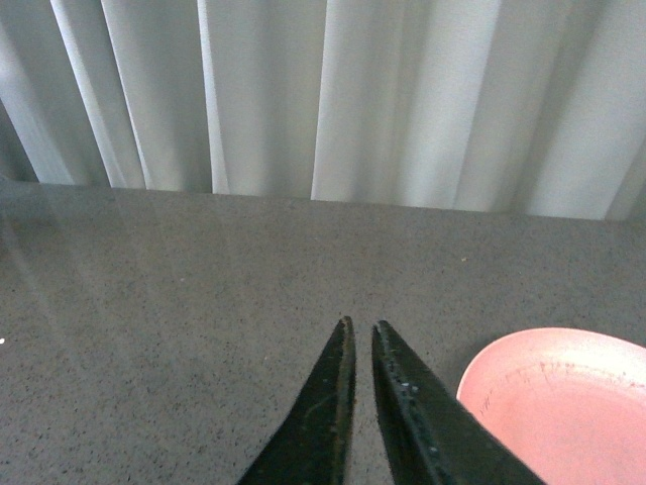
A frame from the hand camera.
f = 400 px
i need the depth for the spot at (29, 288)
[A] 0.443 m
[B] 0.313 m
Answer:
[A] 0.443 m
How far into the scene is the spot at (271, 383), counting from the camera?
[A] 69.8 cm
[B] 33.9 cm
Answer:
[B] 33.9 cm
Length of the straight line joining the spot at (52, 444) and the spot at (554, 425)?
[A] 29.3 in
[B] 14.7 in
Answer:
[B] 14.7 in
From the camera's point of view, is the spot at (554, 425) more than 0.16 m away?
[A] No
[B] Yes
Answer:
[B] Yes
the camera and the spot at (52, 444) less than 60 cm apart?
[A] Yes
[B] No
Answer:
[A] Yes
